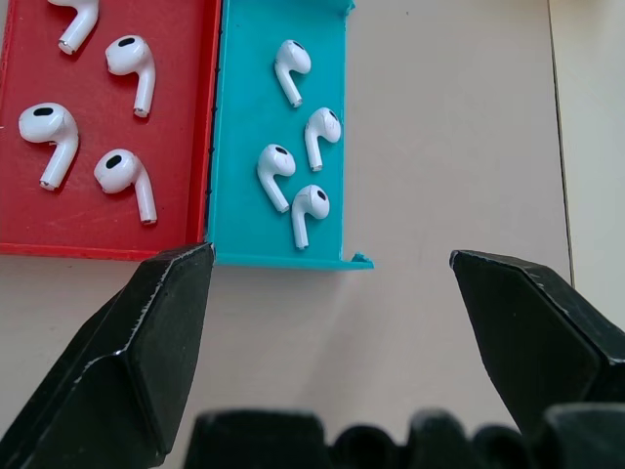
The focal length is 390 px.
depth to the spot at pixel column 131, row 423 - 2.4 inches
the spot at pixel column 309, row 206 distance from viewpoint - 7.1 inches
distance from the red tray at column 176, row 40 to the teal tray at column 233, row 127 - 1.8 inches
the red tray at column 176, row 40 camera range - 6.7 inches
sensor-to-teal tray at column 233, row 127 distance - 7.0 inches
